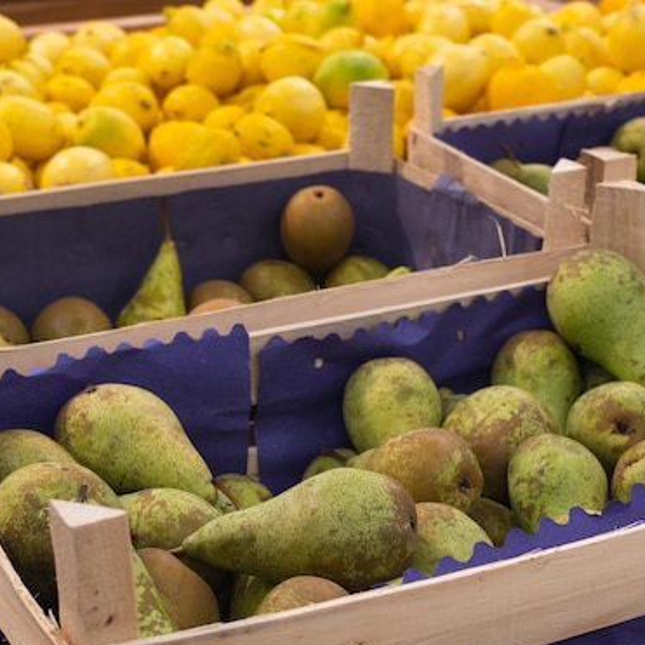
**Question:** How much deeper does the lemon at pixel (190, 146) sit in the image than the pear at pixel (317, 531)? Give it in centimetres.
**Answer:** Approximately 58 cm.

**Question:** How far from the camera would you say point (456, 197) is? Give it in centimetres.
**Answer:** I'd estimate 157 cm.

**Question:** From the camera, how far is point (445, 247)? Give it in centimetres.
**Answer:** Roughly 160 cm.

**Question:** what depth is point (359, 14) at
Give it in centimetres.
**Answer:** The camera is 202 cm from point (359, 14).

**Question:** Give me the depth of point (595, 339). Give it in centimetres.
**Answer:** The camera is 132 cm from point (595, 339).

**Question:** Estimate how far the pear at pixel (317, 531) lies from point (445, 247) in the physical scene. Give it in centimetres.
**Answer:** Just about 54 cm.

**Question:** In three-dimensional space, how far apart are the lemon at pixel (190, 146) and point (456, 197)? Give it in centimetres.
**Answer:** About 26 cm.

**Question:** what's the real distance point (595, 339) to point (359, 14)
Give it in centimetres.
**Answer:** Somewhere around 80 cm.

